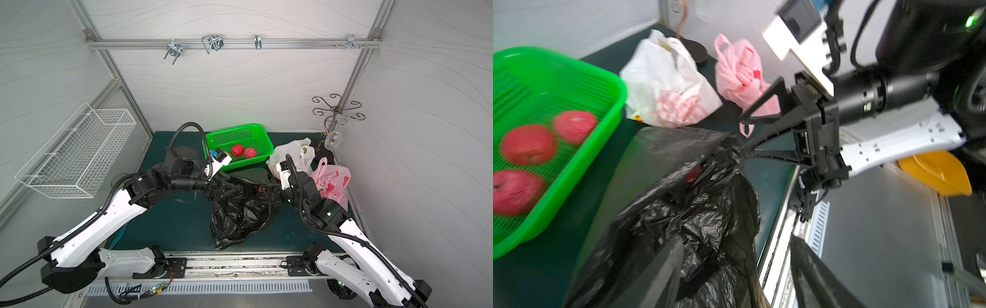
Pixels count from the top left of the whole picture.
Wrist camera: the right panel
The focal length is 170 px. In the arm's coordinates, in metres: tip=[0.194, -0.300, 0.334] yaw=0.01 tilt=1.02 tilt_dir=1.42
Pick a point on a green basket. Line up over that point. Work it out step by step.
Green basket: pixel (617, 87)
Where the gripper would land: (697, 255)
Error right in the image ≈ -0.220 m
Error up in the image ≈ 0.307 m
Image right, in the arm's axes = (cos(yaw), sin(yaw)) = (cos(0.01), sin(0.01)) = (1.000, 0.010)
Image up, in the arm's axes = (-sin(yaw), cos(yaw)) = (-0.010, 1.000)
Move = error right × image right + error up × image up = -0.220 × (1.000, 0.010) + 0.307 × (-0.010, 1.000) = (-0.223, 0.305) m
Target = tip + move = (0.194, -0.300) + (-0.223, 0.305) = (-0.029, 0.005) m
Distance to move = √((-0.223)² + 0.305²) = 0.378 m
Lined up already (within 0.02 m)? 0.378 ≥ 0.02, so no
